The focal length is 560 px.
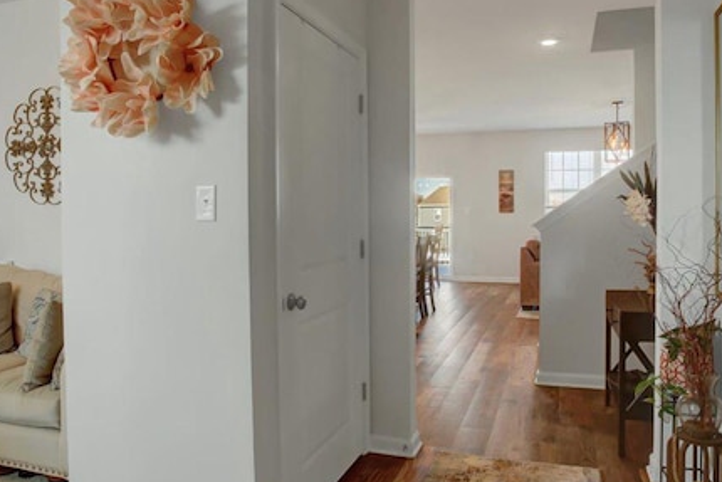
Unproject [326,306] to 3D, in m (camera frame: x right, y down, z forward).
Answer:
(-0.15, 0.28, 2.45)

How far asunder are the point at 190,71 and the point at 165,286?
0.74 metres

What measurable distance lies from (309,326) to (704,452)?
5.16ft

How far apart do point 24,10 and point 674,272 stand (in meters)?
4.18

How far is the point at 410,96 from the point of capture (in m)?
2.77

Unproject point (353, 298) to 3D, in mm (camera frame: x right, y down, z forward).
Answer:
(-32, 273, 2725)

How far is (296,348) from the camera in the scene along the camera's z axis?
2195 mm

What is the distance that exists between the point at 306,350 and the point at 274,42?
46.6 inches

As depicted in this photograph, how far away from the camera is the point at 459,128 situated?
9382 millimetres

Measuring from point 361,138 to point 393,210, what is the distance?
1.29ft

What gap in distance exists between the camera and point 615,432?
124 inches

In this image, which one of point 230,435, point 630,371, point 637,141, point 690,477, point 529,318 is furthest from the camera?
point 529,318

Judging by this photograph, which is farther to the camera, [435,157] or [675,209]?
[435,157]

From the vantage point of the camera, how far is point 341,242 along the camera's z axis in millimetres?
2592

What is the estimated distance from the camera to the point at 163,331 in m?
2.01

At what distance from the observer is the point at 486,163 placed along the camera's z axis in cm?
978

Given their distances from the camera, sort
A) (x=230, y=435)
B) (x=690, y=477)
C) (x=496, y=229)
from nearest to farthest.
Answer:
(x=230, y=435), (x=690, y=477), (x=496, y=229)

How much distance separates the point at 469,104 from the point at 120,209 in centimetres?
599

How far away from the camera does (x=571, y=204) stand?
3.92m

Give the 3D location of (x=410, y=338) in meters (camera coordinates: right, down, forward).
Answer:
(0.26, 0.49, 2.86)

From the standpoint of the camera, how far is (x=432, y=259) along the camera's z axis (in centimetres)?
738

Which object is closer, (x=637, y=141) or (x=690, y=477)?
(x=690, y=477)
